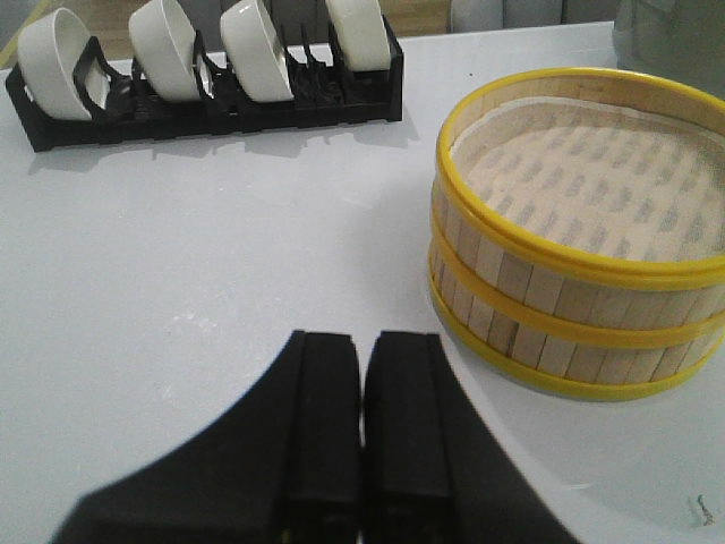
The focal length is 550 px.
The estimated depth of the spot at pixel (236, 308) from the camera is 43.6cm.
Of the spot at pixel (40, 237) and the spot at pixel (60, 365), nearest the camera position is the spot at pixel (60, 365).
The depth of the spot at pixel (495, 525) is 6.5cm.
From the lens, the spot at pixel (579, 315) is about 31.9cm away.
